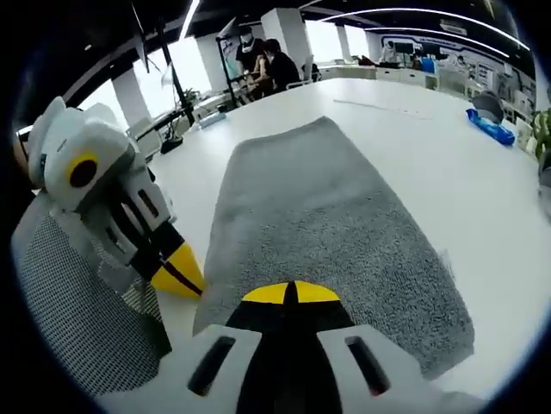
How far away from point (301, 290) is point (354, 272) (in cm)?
4.7

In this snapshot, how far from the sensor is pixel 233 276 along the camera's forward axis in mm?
141

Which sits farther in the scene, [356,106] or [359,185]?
[356,106]

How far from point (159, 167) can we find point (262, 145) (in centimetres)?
35.3

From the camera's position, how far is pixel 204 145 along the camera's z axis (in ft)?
1.449

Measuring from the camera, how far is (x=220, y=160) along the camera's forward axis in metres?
0.331

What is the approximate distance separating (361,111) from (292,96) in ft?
1.328

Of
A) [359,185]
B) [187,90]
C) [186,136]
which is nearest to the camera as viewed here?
[359,185]

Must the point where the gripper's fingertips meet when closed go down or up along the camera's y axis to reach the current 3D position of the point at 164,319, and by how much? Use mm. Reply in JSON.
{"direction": "down", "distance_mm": 58}

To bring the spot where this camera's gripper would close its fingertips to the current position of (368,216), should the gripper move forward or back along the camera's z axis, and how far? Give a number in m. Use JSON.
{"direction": "forward", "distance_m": 0.024}

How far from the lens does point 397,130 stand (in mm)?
273

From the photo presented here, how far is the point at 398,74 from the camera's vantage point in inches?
66.58

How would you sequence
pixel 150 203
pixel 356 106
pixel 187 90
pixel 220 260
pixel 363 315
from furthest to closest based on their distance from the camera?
pixel 187 90
pixel 356 106
pixel 220 260
pixel 150 203
pixel 363 315

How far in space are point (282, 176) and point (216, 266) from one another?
135mm

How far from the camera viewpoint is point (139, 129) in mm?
1636

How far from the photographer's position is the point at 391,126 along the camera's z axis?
0.290m

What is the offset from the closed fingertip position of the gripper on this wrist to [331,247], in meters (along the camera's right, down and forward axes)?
(0.026, -0.019, 0.012)

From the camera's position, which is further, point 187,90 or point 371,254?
point 187,90

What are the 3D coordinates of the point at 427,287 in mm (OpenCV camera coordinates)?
(100, 61, 88)

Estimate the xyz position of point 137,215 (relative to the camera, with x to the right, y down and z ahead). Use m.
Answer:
(-0.115, 0.011, 0.106)

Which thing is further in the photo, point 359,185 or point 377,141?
point 377,141

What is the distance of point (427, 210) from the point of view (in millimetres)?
142

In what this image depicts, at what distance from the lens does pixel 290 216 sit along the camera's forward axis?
0.578 feet

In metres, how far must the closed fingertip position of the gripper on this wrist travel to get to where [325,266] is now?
0.020

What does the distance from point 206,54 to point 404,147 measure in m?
5.074

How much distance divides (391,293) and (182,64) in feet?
16.597

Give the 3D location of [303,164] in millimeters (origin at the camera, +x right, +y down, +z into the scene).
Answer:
(24, -50, 242)
